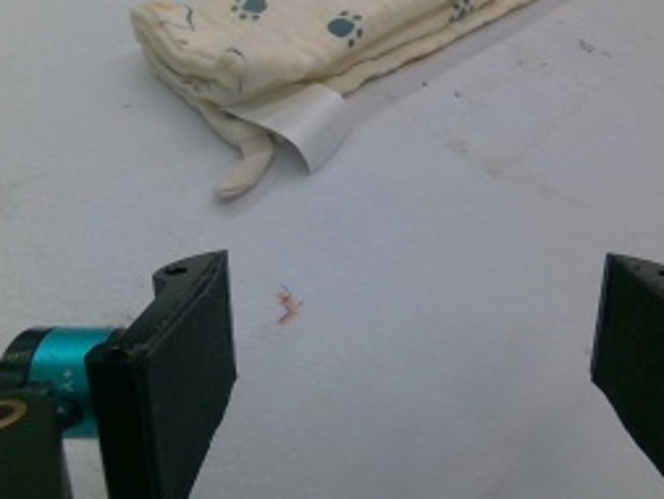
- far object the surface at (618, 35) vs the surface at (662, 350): the surface at (618, 35)
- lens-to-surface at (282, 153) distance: 8.2 in
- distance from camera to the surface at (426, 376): 6.1 in
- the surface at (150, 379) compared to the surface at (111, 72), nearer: the surface at (150, 379)
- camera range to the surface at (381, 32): 8.9 in
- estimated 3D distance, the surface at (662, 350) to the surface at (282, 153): 6.0 in
